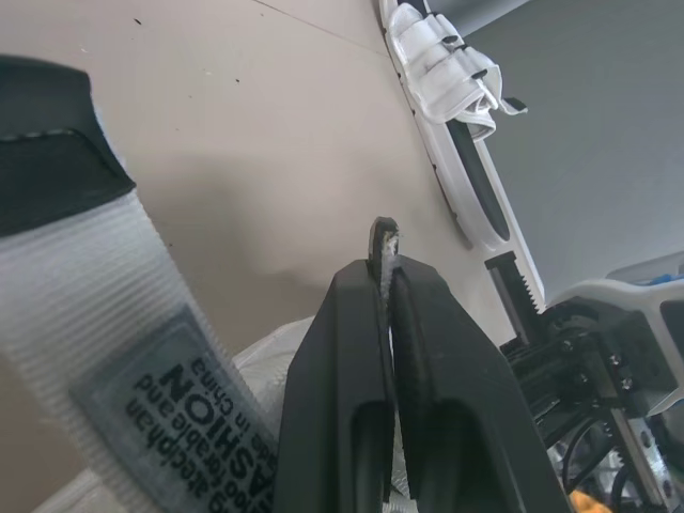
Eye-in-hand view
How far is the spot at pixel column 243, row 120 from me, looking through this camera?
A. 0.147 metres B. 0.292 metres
A
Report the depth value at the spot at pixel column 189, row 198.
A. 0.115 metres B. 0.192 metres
A
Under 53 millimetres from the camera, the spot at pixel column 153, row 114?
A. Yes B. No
B
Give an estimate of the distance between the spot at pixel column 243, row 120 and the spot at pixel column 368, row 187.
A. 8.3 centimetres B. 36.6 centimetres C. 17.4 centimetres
A
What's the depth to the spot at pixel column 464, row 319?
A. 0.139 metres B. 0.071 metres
B
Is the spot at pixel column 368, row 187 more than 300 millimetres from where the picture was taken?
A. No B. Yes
A
